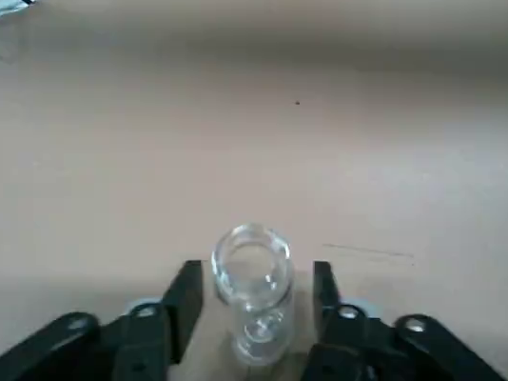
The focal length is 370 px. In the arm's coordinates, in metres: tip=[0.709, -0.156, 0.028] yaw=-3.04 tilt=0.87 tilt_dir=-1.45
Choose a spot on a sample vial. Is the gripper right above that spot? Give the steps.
Sample vial: pixel (255, 291)
Where the gripper would land: (258, 277)
Offset right in the picture ≈ 0.002 m
Offset up in the picture ≈ -0.017 m
Picture right, in the arm's axes = (cos(yaw), sin(yaw)) = (cos(-3.04), sin(-3.04)) = (-0.995, -0.101)
Picture up, in the arm's axes = (-sin(yaw), cos(yaw)) = (0.101, -0.995)
Move = offset right * picture right + offset up * picture up = 0.002 * (-0.995, -0.101) + (-0.017) * (0.101, -0.995) = (-0.004, 0.017) m
New position = tip + move = (0.709, -0.156) + (-0.004, 0.017) = (0.705, -0.139) m
Distance to move = sqrt((-0.004)^2 + 0.017^2) = 0.017 m
Lined up (within 0.02 m)? 0.017 < 0.02, so yes
